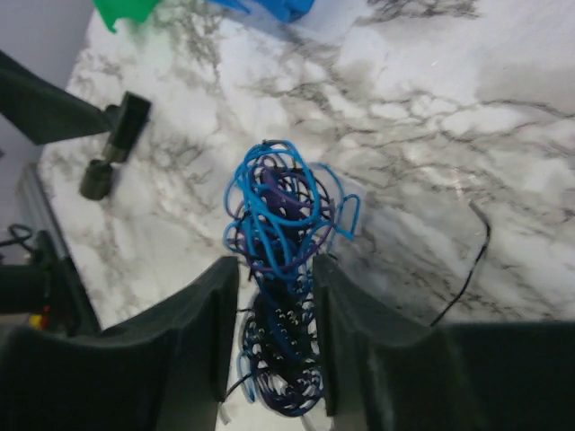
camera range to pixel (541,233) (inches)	6
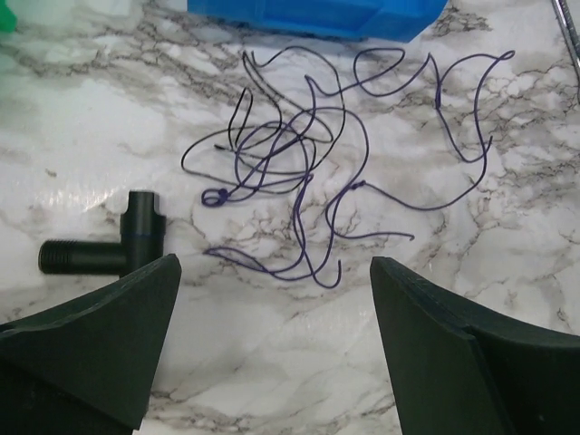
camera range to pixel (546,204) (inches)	12
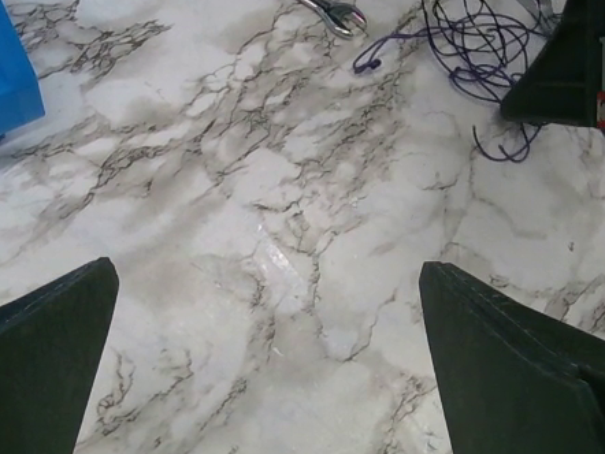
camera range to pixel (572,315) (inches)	13
